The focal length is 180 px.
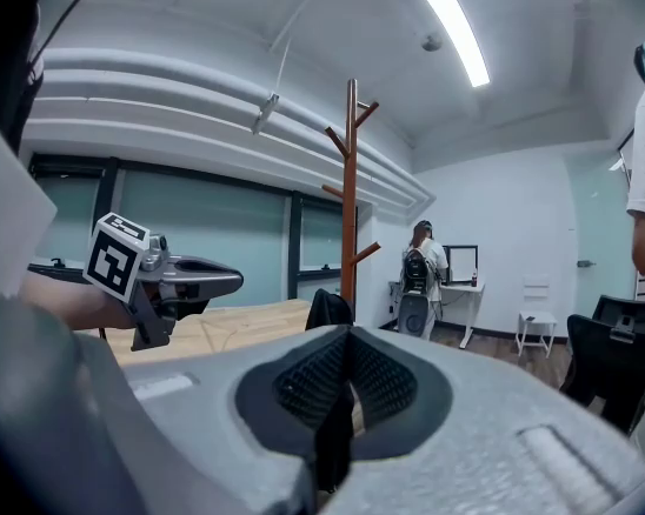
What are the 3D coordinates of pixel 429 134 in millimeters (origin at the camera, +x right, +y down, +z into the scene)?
(1833, -2159, 2362)

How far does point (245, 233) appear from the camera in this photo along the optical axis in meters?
1.645

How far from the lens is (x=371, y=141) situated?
2.019 m

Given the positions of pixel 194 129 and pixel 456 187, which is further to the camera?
pixel 456 187

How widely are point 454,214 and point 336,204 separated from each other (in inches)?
70.26

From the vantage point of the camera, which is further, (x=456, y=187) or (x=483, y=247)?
(x=456, y=187)

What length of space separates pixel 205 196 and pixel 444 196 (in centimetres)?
307.1

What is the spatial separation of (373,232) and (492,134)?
7.790 feet

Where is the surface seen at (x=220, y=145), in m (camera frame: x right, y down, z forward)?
(-0.801, -0.830, 1.134)

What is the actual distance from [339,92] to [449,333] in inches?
140.68

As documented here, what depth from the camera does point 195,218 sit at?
137.5 centimetres

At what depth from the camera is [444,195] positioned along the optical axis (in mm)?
2271

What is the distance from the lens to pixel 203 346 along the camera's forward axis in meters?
0.705

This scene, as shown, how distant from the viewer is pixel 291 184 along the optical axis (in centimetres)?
164.3

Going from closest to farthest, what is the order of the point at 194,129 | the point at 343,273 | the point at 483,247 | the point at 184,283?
the point at 184,283, the point at 343,273, the point at 194,129, the point at 483,247

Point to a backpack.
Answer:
(417, 279)

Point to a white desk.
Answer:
[471, 291]

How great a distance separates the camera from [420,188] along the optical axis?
6.670ft

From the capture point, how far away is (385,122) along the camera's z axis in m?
2.204
